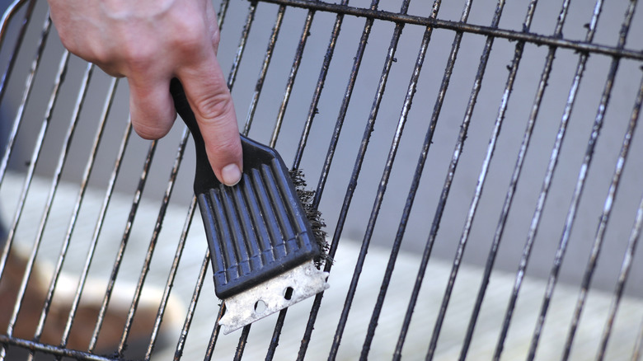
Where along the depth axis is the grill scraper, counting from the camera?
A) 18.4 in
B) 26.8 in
A
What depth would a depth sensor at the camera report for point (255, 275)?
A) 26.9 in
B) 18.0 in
B
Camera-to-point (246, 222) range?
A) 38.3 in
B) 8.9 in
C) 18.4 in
C
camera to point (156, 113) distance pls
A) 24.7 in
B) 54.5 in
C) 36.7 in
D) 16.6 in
D
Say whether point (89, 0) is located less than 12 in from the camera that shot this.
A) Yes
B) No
B
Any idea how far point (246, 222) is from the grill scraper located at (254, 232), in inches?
0.3 in
